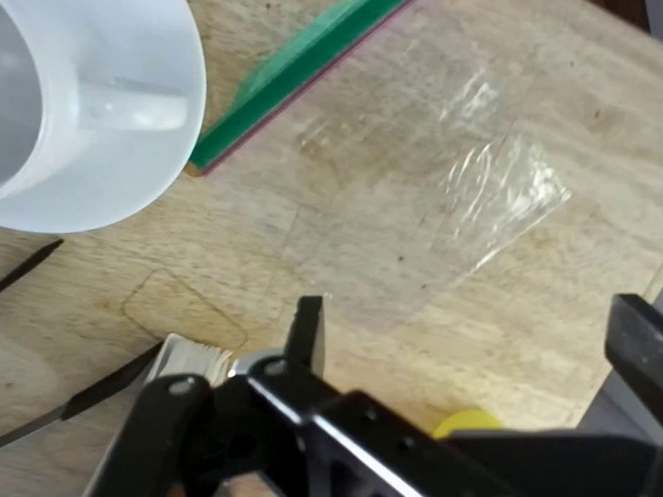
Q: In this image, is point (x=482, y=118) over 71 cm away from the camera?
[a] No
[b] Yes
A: [a] No
